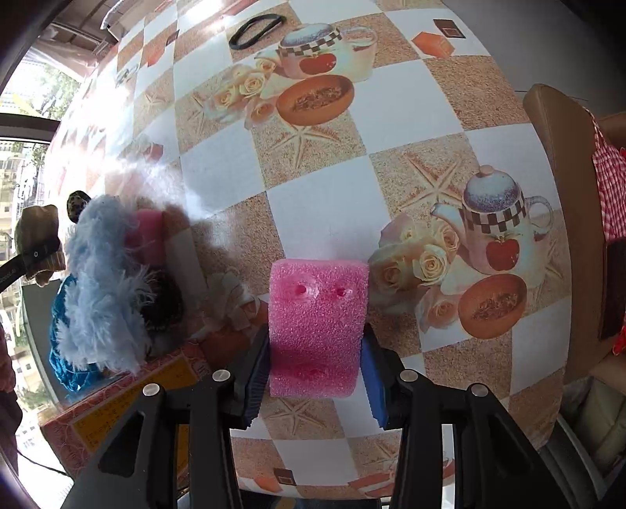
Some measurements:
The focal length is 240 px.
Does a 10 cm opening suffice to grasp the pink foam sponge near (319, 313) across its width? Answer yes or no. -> Yes.
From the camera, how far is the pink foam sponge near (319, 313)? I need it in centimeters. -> 10.3 cm.
